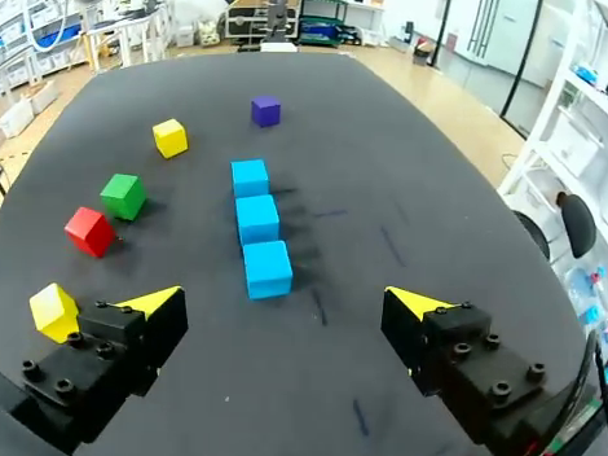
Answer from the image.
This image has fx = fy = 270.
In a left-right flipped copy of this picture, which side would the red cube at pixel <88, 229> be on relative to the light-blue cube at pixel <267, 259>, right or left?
Right
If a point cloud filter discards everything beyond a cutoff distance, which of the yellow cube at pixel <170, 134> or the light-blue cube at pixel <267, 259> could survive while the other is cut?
The light-blue cube
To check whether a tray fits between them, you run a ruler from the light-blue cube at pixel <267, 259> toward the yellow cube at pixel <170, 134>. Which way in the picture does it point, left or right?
Left
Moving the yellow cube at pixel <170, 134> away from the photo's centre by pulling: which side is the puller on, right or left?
Left
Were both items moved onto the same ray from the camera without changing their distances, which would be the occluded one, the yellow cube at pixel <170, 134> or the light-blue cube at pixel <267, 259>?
The yellow cube
